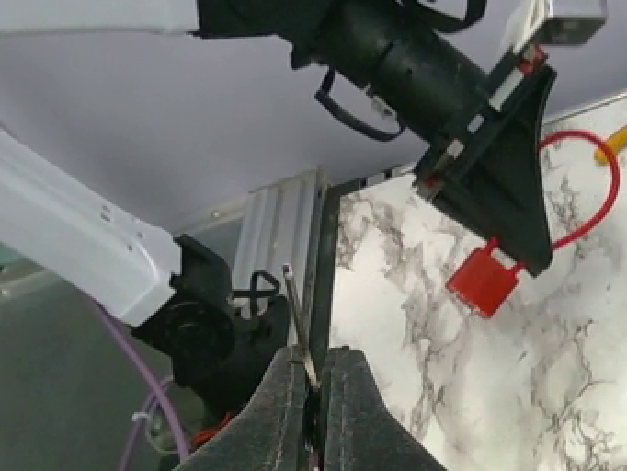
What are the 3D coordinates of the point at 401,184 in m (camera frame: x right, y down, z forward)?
(0.091, -0.051, 0.741)

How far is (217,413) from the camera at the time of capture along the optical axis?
616 mm

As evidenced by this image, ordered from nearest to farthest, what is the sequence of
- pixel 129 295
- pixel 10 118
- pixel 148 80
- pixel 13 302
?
pixel 129 295 → pixel 148 80 → pixel 10 118 → pixel 13 302

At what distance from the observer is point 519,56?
1.378 ft

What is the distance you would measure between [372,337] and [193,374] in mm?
151

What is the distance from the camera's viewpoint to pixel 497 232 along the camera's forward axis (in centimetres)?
43.0

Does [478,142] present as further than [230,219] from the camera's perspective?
No

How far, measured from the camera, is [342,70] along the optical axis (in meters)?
0.432

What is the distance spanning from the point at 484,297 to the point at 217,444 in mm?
352

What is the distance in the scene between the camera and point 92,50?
75.3 centimetres

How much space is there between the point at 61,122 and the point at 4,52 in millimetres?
91

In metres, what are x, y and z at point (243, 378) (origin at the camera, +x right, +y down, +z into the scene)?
(-0.057, 0.118, 0.597)

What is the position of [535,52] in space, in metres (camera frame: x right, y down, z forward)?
(0.131, -0.107, 0.420)

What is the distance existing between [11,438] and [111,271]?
1.169ft

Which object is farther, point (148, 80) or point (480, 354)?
point (148, 80)

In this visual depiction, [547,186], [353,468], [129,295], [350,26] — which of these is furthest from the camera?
[547,186]

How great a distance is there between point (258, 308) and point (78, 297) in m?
0.306

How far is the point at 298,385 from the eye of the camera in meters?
0.118

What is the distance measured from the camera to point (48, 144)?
841 millimetres

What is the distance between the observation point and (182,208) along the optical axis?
89.2cm

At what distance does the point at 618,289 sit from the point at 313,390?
464mm

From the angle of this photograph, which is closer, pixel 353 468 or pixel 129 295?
pixel 353 468

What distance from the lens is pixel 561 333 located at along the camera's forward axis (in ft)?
1.705
